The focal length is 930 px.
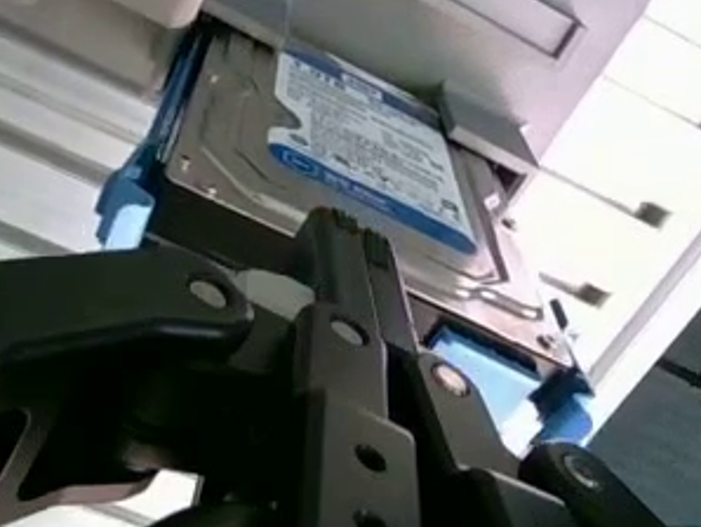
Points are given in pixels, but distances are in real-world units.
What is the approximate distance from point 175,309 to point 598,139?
27.6 cm

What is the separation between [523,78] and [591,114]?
0.03 meters

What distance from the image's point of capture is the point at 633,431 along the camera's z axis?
1461 millimetres

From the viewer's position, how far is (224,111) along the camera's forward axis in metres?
0.23

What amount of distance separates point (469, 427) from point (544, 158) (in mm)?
252

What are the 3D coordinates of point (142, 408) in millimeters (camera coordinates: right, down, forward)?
(-24, 17, 107)

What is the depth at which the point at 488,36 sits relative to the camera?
32.6 centimetres

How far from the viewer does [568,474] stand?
0.12 metres

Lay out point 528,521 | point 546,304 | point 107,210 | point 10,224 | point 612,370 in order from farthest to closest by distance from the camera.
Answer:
point 612,370 > point 10,224 > point 546,304 > point 107,210 > point 528,521

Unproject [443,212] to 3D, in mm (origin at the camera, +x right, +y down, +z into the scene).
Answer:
(24, -13, 247)

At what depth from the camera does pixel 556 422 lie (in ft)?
0.69

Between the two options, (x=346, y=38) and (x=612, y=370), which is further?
(x=612, y=370)

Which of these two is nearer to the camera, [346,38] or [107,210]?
[107,210]

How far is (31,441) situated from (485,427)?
57 mm

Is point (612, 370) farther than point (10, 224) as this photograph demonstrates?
Yes

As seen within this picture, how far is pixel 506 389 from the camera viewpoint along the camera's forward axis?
210mm

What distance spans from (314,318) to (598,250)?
276 mm

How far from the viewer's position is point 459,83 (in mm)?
333

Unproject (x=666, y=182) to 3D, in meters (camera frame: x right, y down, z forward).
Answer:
(0.119, -0.030, 0.364)

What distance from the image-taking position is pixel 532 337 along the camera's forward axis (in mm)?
215

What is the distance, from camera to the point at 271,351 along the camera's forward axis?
0.385 feet

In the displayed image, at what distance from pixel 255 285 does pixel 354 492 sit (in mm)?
53

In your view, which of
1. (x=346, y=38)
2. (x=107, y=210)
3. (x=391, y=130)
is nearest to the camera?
(x=107, y=210)
